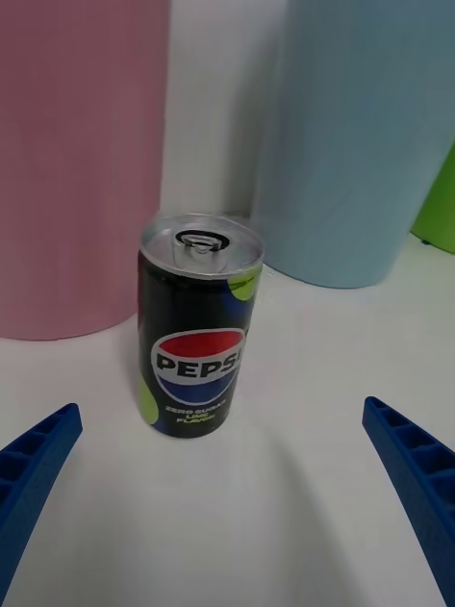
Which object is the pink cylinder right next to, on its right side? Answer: The pink cylinder is next to the Pepsi can, which stands just to its right.
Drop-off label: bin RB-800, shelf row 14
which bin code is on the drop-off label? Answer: RB-800
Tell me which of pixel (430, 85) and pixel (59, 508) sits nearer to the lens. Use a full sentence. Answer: Comparing pixel (430, 85) with pixel (59, 508), the nearer to the camera is pixel (59, 508).
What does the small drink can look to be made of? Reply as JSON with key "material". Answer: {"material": "metal"}
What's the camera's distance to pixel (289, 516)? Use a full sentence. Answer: Relative to the camera, pixel (289, 516) sits at a depth of 16.7 centimetres.
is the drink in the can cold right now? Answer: Can't tell from the photo.
